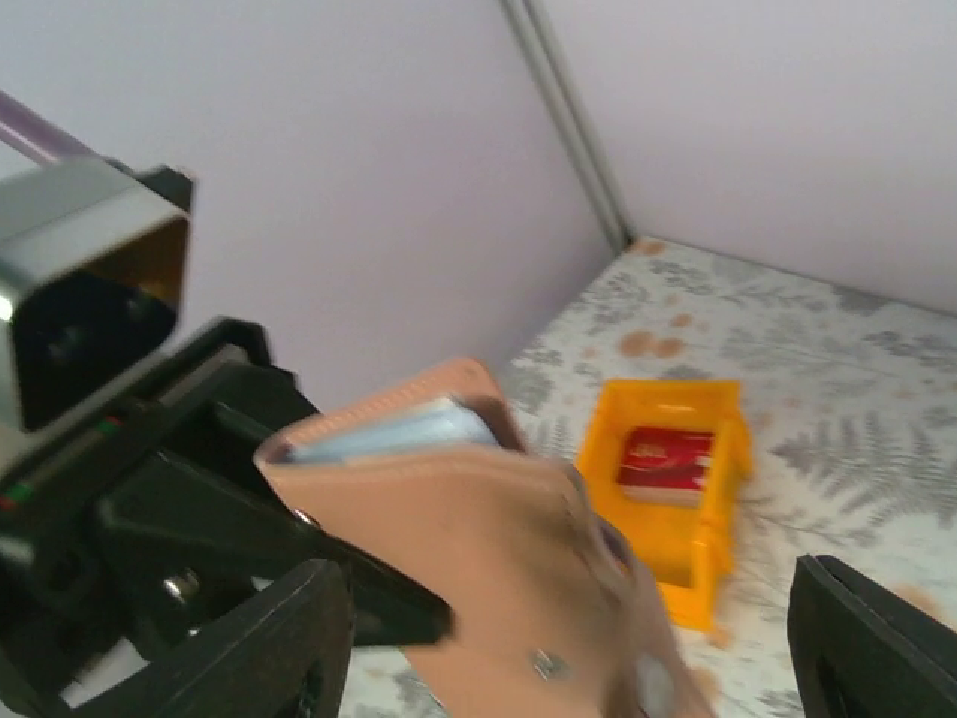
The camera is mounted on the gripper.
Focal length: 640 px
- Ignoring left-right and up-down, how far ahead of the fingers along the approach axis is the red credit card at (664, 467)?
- The along-axis distance from the fingertips to the red credit card at (664, 467) works out to 37.2 centimetres.
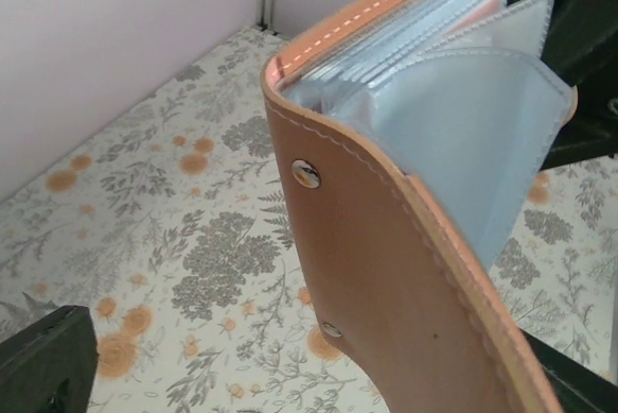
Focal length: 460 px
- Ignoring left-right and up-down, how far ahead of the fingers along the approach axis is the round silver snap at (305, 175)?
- The along-axis distance from the fingertips to the round silver snap at (305, 175) works out to 1.0 centimetres.
